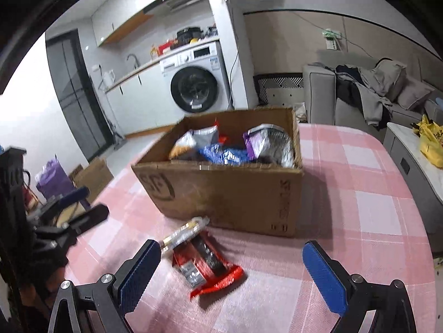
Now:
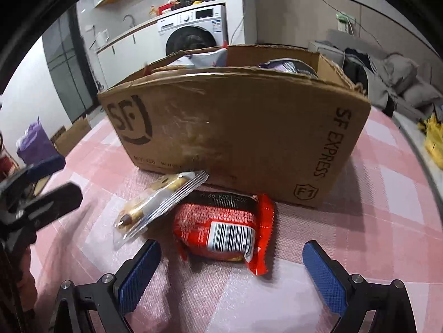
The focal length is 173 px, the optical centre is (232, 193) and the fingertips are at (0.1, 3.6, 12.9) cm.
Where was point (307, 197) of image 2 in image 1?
[282, 231]
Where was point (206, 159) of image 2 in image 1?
[212, 212]
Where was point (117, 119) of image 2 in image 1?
[148, 184]
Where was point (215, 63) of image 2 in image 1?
[211, 140]
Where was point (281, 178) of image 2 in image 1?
[260, 221]
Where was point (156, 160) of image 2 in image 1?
[179, 211]
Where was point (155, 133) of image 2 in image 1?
[176, 196]
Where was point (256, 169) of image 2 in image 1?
[244, 217]
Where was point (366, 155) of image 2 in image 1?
[343, 184]
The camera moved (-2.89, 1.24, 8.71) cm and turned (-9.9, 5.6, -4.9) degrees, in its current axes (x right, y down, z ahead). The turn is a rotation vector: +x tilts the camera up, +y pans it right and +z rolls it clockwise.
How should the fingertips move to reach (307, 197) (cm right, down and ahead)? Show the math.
Same point in image 1: (282, 231)
Lens distortion: small
Corrected for the turn = (282, 231) rotated by (9.9, -5.6, 4.9) degrees = (261, 203)
Parallax in x = 261 - 307 = -46 px
Pixels from centre = 261 - 232 = 29 px
Depth = (focal length * move right - pixels from centre * move ahead) / parallax = (173 * (-2.89) - 29 * 8.71) / (-46) = (-499.97 - 252.59) / (-46) = -752.56 / (-46) = 16.4 cm
Right of the camera ~ 7.7 cm
Down from the camera ~ 0.4 cm
From the fingertips = (right, down, depth) - fingertips = (7.7, 0.4, 16.4) - (0.1, 3.6, 12.9) = (7.6, -3.2, 3.5) cm
Would closing now pinch that exact spot? no
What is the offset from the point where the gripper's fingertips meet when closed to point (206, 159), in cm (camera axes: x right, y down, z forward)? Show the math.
Same point in image 1: (212, 212)
Lens distortion: small
Corrected for the turn = (212, 212) rotated by (9.9, -5.6, 4.9) degrees = (194, 180)
Parallax in y = 180 - 159 = 21 px
Pixels from centre = 180 - 193 = -13 px
Depth = (focal length * move down - pixels from centre * move ahead) / parallax = (173 * 1.24 - (-13) * 8.71) / 21 = (214.52 - (-113.23)) / 21 = 327.75 / 21 = 15.6 cm
Right of the camera = (x - centre x) * depth / focal length = (206 - 232) * 15.6 / 173 = -2.3 cm
Down from the camera = (y - centre y) * depth / focal length = (159 - 193) * 15.6 / 173 = -3.1 cm
From the fingertips = (right, down, depth) - fingertips = (-2.3, -3.1, 15.6) - (0.1, 3.6, 12.9) = (-2.4, -6.7, 2.7) cm
Would closing now pinch that exact spot? no
